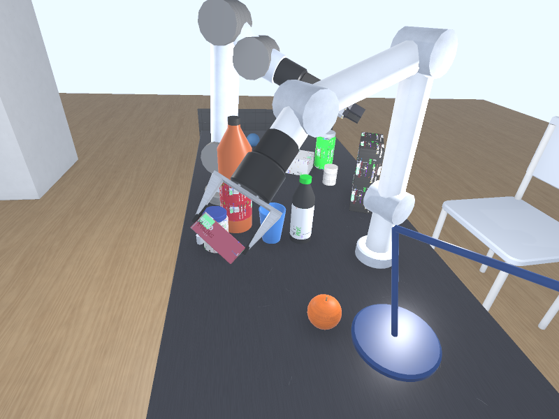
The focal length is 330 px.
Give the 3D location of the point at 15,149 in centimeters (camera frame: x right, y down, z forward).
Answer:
(-165.7, -37.4, 203.8)

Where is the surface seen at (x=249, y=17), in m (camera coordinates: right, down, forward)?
(-0.077, -0.489, 0.829)

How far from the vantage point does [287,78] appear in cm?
82.9

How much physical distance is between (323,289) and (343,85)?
0.43 metres

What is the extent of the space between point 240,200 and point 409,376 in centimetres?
54.1

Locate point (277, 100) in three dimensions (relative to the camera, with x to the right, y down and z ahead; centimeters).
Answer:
(-0.3, -18.6, 55.2)

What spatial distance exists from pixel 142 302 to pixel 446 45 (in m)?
1.50

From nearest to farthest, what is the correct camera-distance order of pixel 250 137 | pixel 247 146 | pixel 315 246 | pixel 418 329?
pixel 418 329, pixel 247 146, pixel 315 246, pixel 250 137

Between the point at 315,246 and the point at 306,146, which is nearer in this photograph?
the point at 315,246

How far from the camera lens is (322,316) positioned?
2.002 ft

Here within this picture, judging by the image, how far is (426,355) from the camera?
1.919ft

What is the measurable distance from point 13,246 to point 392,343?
206.2 cm

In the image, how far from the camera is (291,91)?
1.748ft

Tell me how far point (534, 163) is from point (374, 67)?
1.34 meters

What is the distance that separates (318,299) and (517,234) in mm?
1099

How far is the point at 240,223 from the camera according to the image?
2.933 feet

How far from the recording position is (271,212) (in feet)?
1.67

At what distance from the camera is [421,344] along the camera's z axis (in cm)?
60.3

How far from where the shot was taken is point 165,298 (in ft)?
5.01

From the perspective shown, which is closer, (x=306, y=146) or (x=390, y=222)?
(x=390, y=222)

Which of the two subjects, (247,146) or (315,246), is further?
(315,246)

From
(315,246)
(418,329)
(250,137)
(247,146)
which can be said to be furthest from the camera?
(250,137)

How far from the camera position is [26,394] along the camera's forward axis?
1.13 meters
